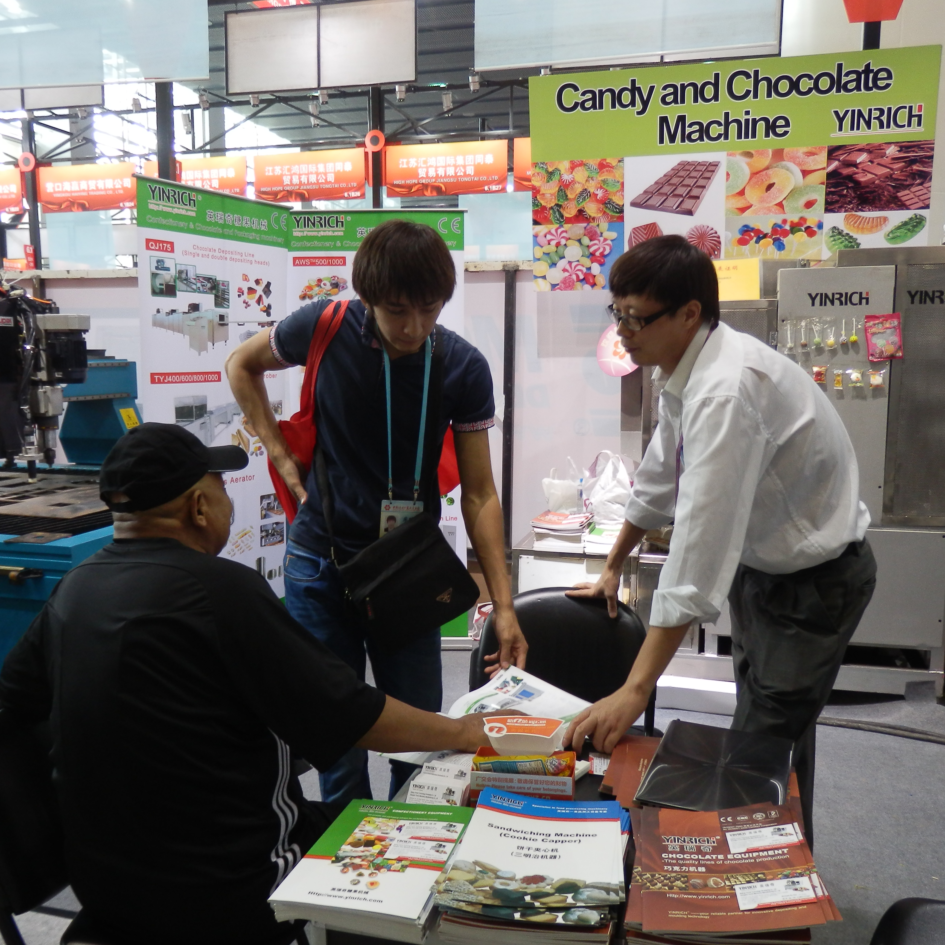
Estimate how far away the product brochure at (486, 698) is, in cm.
166.7
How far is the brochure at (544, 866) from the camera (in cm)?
123.8
